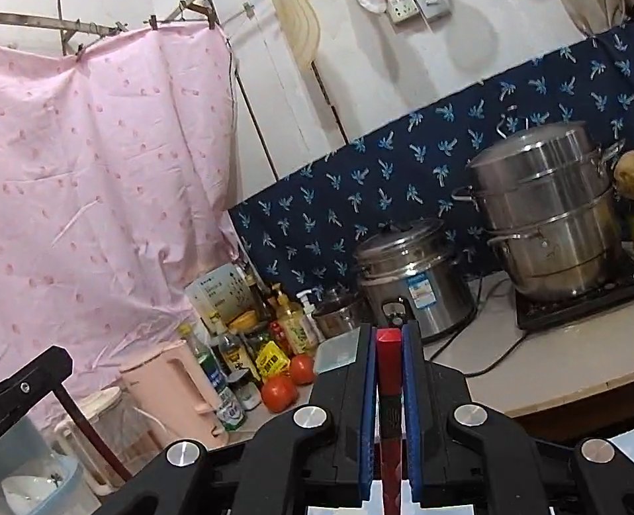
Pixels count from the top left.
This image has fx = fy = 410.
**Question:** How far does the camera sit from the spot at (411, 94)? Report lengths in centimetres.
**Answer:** 114.3 centimetres or so.

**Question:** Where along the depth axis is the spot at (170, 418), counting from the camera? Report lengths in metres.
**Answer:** Looks like 0.743 metres.

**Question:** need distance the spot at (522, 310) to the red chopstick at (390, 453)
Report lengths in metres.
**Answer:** Somewhere around 0.759 metres.

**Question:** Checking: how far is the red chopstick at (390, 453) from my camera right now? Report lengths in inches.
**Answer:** The camera is 4.4 inches from the red chopstick at (390, 453).

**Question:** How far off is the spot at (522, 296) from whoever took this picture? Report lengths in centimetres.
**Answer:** Approximately 79.8 centimetres.

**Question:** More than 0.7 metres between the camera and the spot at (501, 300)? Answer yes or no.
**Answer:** Yes.

